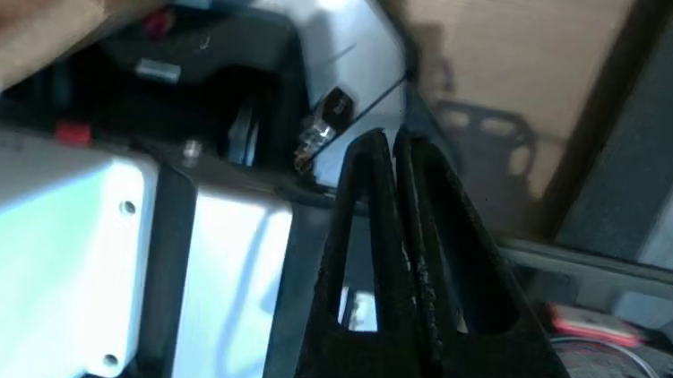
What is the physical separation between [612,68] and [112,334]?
644 millimetres

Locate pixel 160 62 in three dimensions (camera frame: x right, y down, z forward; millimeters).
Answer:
(-179, -129, 578)

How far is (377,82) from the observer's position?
22.25 inches

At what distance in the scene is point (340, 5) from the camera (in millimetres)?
543

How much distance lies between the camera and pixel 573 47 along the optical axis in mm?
711

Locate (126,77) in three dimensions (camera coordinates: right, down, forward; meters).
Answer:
(-0.222, -0.118, 0.599)

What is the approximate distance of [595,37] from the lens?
70.1 centimetres

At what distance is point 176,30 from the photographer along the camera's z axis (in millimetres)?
561

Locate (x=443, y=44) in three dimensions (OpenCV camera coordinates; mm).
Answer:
(133, -183, 730)

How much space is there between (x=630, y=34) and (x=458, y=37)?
20.0 cm

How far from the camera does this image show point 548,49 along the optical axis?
0.716 m

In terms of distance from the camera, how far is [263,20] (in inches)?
21.38

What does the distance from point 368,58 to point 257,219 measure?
1.019 feet

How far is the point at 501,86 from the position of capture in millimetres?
744

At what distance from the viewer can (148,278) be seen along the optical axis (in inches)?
12.67
